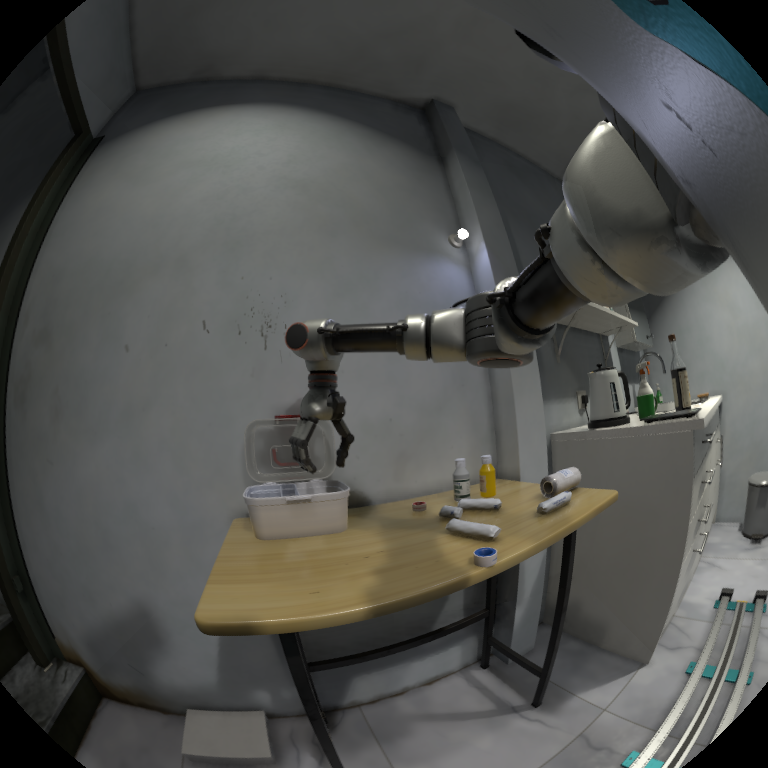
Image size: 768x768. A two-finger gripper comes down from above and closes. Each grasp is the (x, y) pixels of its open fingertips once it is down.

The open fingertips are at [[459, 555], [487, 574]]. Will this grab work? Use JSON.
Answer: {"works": false, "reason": "slips"}

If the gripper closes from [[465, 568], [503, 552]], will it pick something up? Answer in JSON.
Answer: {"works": true}

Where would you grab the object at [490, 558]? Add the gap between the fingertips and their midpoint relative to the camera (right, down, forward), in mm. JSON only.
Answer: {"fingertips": [[466, 561], [503, 559]], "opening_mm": 53, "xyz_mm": [139, 244, 337]}

